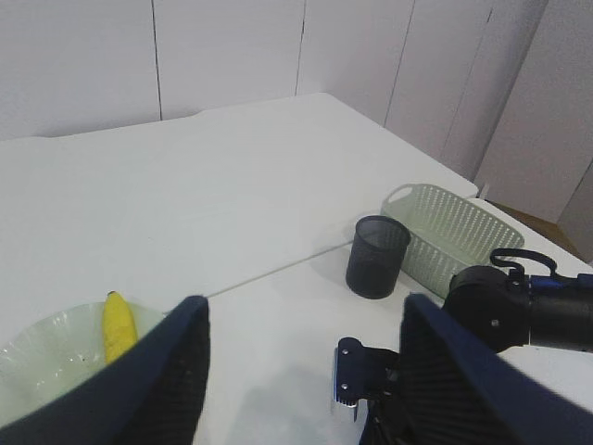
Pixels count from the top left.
Quick check: how far is the pale green basket at pixel (445, 233) from the point at (422, 182)? Tell me briefly.
Answer:
Estimated: 8.0 inches.
At what distance from the camera does the pale green basket at pixel (445, 233) appear? Tell me briefly.
Answer:
It's about 33.0 inches away.
I'm trying to figure out if the point at (414, 338) or the point at (481, 171) is closer to the camera. Which? Tell me briefly.
Answer:
The point at (414, 338) is closest.
Is it more than 20 inches from the camera to the point at (259, 173)?
Answer:
yes
What's the distance from my viewpoint to the point at (422, 182)? Tell me briefly.
Answer:
It's about 39.9 inches away.
Say the depth of the point at (88, 329). Tell me briefly.
Answer:
Maybe 22.7 inches.
